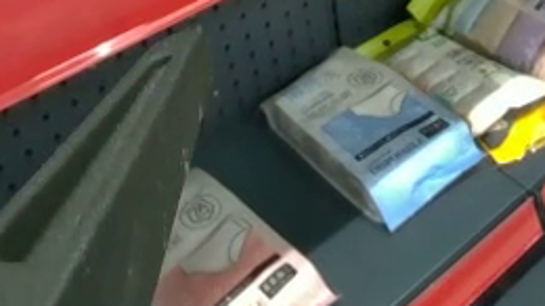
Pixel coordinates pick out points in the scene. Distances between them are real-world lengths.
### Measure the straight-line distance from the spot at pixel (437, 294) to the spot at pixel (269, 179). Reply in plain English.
Going straight from the spot at pixel (437, 294) to the spot at pixel (269, 179) covers 0.196 m.

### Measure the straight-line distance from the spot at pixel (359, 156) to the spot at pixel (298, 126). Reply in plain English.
Going straight from the spot at pixel (359, 156) to the spot at pixel (298, 126) covers 0.080 m.

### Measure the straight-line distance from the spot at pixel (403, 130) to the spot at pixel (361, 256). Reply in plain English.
Going straight from the spot at pixel (403, 130) to the spot at pixel (361, 256) covers 0.121 m.

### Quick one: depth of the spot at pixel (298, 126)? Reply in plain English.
Relative to the camera, the spot at pixel (298, 126) sits at a depth of 0.674 m.

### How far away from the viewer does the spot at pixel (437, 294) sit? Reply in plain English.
Looking through the camera, the spot at pixel (437, 294) is about 0.581 m away.

